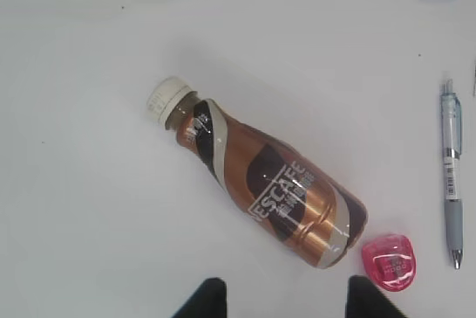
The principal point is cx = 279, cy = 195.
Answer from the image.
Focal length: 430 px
1. Express the location of the coffee relative to the camera as a 3D vector in metres, with the axes being x right, y down, z forward.
-0.011, -0.007, 0.275
2. In metres, what is the displacement from the camera's optical center to the pink sharpener? Use the axes x right, y down, z forward.
0.084, 0.049, 0.327
